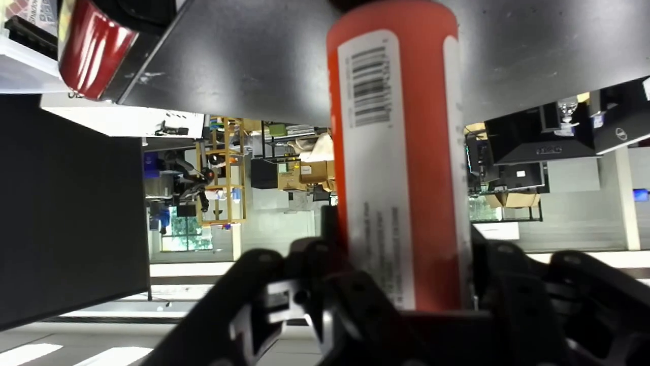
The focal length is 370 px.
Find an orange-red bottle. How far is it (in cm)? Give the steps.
Pixel: (393, 65)
Edge pixels: (335, 160), (464, 151)
Apparent span = √((464 − 335)² + (160 − 151)²) = 129 px
Real span ≈ 4.5 cm
Distance = focal length × real span ÷ apparent span = 370 × 4.5 ÷ 129 = 12.9 cm
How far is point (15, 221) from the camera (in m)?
1.210
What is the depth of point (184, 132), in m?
1.295
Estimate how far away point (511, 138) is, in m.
1.843
